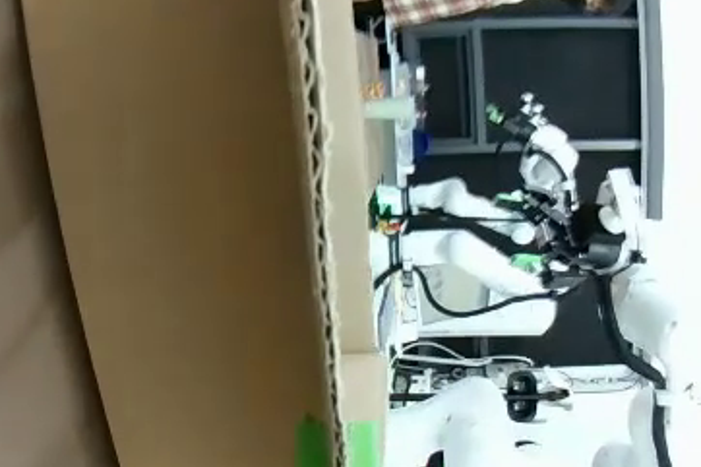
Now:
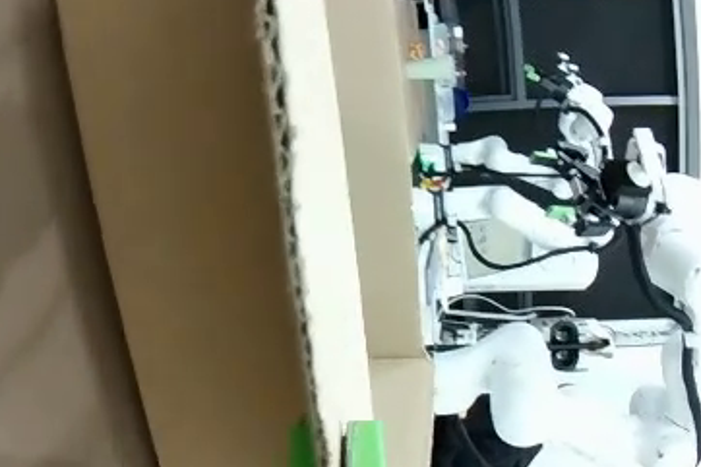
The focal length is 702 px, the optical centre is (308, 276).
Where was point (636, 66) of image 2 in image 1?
[598, 110]
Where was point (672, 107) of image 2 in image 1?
[635, 152]
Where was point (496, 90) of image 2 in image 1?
[456, 132]
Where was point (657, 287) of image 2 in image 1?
[627, 341]
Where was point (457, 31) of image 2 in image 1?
[419, 72]
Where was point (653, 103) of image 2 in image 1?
[615, 148]
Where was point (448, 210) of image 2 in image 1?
[404, 254]
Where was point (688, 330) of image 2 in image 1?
[660, 387]
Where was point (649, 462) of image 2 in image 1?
out of view
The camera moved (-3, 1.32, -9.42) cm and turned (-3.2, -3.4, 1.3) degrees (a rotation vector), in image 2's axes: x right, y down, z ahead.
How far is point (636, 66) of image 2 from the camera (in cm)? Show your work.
Match in image 1: (598, 110)
Lens distortion: too large to triangulate
Depth ≈ 435.8 cm
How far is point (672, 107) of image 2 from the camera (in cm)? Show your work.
Match in image 1: (635, 152)
Lens distortion: too large to triangulate
Depth ≈ 440.9 cm
